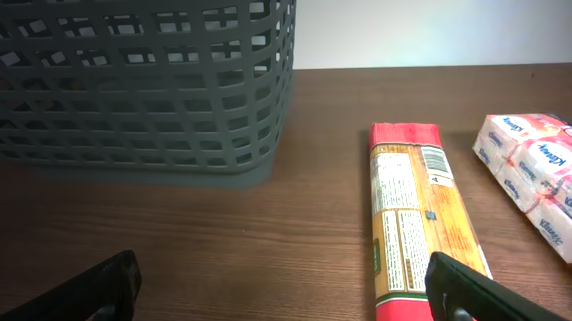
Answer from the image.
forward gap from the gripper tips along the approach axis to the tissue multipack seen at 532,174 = 0.170 metres
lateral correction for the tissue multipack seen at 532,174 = right
